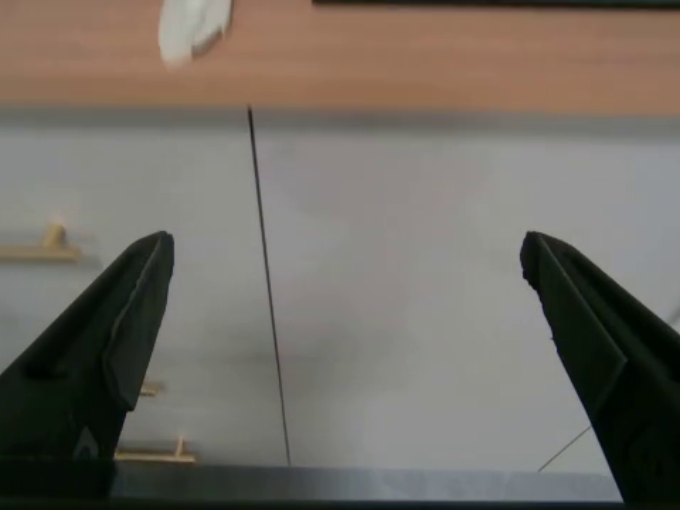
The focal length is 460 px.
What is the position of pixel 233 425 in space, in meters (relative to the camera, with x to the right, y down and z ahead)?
(-0.149, 0.238, 0.636)

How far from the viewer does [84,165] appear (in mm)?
246

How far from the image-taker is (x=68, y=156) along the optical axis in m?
0.241

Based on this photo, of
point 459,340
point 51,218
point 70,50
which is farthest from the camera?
point 459,340

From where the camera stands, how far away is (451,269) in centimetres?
34.0

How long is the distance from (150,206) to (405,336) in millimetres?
256

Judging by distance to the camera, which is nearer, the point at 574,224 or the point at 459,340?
the point at 574,224

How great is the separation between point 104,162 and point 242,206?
0.260ft

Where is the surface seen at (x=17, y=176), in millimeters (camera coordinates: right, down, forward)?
(-183, -45, 251)

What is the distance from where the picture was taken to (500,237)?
31.2 cm

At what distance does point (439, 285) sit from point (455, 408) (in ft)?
1.011

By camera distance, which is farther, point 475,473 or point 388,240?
point 475,473

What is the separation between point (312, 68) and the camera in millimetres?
210

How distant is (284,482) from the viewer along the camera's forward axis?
32.02 inches

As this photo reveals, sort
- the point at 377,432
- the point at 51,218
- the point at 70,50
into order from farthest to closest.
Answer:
1. the point at 377,432
2. the point at 51,218
3. the point at 70,50

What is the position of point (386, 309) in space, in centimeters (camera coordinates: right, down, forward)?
(3.8, 4.5, 38.7)

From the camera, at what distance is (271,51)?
215mm

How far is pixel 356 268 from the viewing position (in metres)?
0.334

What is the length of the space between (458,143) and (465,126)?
0.41 inches

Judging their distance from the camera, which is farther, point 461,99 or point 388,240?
point 388,240

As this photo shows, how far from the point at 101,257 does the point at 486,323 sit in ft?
1.043

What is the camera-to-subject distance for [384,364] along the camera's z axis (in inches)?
19.08

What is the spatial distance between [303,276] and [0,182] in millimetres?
198
